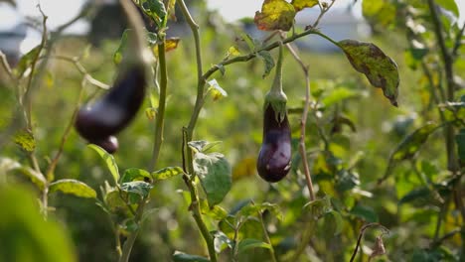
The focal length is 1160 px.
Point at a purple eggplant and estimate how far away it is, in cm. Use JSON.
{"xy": [275, 132], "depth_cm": 152.1}
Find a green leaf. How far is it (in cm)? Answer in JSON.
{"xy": [374, 66], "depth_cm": 149.4}
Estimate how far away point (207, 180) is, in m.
1.406
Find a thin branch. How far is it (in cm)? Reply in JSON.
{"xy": [304, 125], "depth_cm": 172.0}
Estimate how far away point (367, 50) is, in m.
1.486
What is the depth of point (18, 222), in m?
0.911
